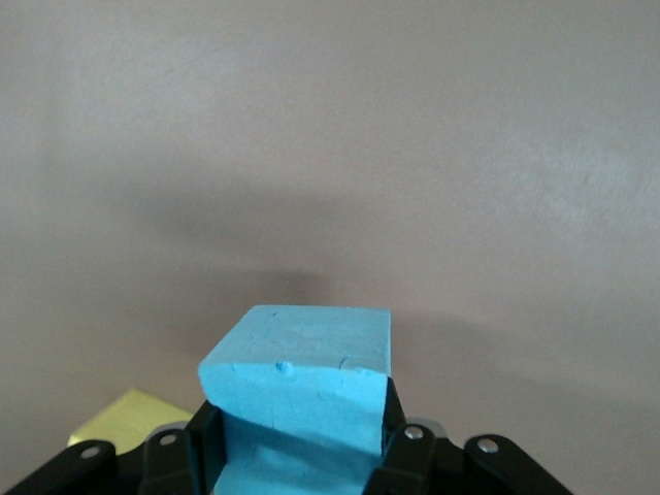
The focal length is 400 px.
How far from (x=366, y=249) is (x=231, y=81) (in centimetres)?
13.3

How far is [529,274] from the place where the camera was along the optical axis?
0.233 m

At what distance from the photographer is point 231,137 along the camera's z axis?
0.825 feet

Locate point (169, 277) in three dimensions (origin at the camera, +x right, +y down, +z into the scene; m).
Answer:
(-0.111, 0.020, 0.272)

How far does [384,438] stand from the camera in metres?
0.119

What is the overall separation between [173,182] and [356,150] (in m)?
0.122

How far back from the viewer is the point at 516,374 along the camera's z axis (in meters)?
0.242

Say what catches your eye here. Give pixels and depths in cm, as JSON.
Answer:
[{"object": "held blue cube", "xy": [299, 387], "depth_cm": 11.8}]

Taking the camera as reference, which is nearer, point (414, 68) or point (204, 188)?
point (414, 68)

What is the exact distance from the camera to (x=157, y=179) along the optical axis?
0.865 ft

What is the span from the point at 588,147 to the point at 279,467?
0.732ft

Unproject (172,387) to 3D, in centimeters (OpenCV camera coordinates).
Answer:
(-11.4, 9.9, 28.3)

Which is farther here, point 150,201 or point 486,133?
point 150,201

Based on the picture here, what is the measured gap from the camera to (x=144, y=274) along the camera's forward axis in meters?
0.274

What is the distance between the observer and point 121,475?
104mm

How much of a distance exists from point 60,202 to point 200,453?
239 millimetres

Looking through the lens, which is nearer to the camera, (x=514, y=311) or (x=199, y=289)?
(x=514, y=311)

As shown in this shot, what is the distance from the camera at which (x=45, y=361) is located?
0.299m
